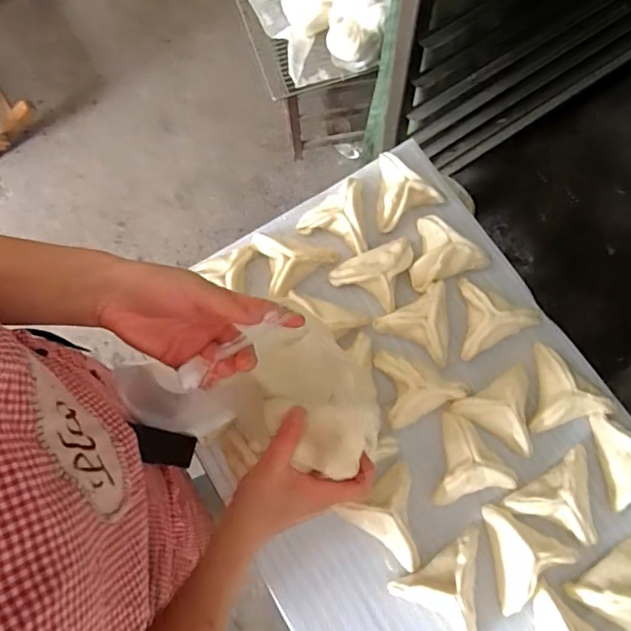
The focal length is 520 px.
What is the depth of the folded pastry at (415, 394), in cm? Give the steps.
Endpoints: (391, 426), (467, 388)
True span ≈ 10.8 cm
Span in the image = √((467 − 391)² + (426 − 388)²) = 85 px
Depth = focal length × true span / span in the image = 520 × 10.8 / 85 = 66.1 cm
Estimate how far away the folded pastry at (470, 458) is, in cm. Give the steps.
Endpoints: (446, 411), (446, 505)
True span ≈ 11.5 cm
Span in the image = 505 − 411 = 94 px
Depth = focal length × true span / span in the image = 520 × 11.5 / 94 = 63.6 cm
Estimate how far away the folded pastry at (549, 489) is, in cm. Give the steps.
Endpoints: (579, 444), (580, 541)
True span ≈ 11.6 cm
Span in the image = √((580 − 579)² + (541 − 444)²) = 97 px
Depth = focal length × true span / span in the image = 520 × 11.6 / 97 = 62.2 cm
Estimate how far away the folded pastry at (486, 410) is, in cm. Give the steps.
Endpoints: (518, 364), (518, 453)
True span ≈ 11.1 cm
Span in the image = 453 − 364 = 89 px
Depth = focal length × true span / span in the image = 520 × 11.1 / 89 = 64.9 cm
